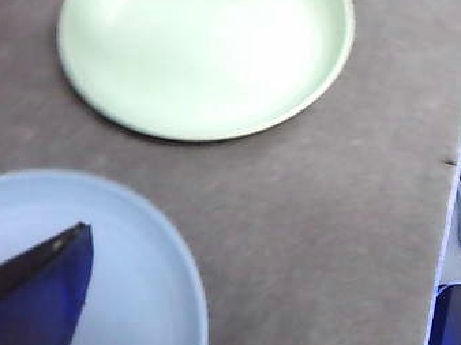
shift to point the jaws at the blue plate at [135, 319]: 9.1 centimeters left, then 15.1 centimeters down
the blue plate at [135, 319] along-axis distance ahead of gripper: 16.4 centimeters
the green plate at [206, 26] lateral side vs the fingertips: left
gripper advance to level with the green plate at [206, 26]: 33.5 centimeters
